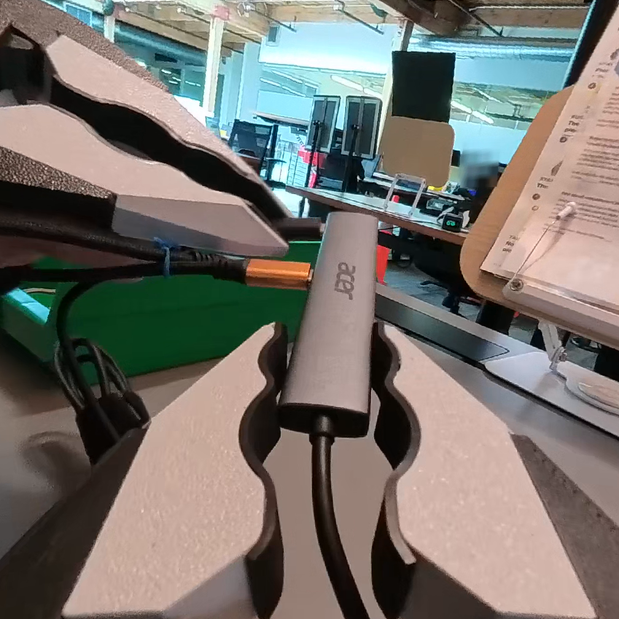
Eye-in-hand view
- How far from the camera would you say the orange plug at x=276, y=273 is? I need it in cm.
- approx. 18.5 centimeters
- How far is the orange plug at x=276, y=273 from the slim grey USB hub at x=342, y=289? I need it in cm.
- approx. 4.1 centimeters
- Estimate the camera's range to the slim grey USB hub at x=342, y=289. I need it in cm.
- approx. 15.1 centimeters
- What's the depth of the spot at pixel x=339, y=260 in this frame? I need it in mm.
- approx. 167 millimeters
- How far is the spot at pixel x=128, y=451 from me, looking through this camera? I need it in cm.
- approx. 8.7 centimeters
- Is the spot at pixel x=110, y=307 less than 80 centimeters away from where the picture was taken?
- yes
